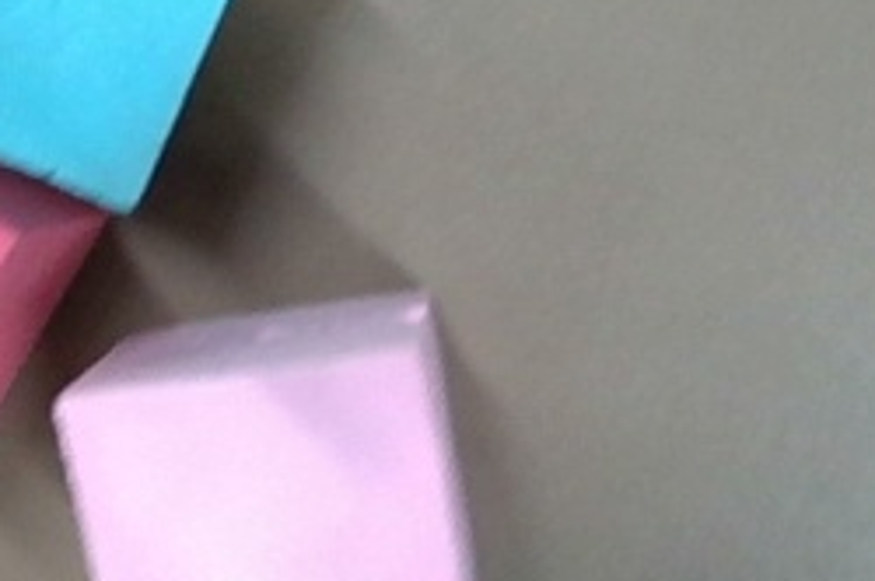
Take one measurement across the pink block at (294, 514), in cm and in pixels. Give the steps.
True size ≈ 6.3 cm
Opposite edges: (87, 547), (460, 489)
Apparent size = √((460 - 87)² + (547 - 489)²) = 377 px
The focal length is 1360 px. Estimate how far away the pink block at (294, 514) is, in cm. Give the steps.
Distance from the camera = focal length · true size / apparent size = 1360 · 6.3 / 377 = 22.7 cm
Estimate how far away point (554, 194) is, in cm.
26.9
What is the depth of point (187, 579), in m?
0.23
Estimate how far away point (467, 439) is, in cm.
27.9
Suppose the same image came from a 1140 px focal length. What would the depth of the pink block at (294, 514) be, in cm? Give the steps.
Distance from the camera = focal length · true size / apparent size = 1140 · 6.3 / 377 = 19.1 cm
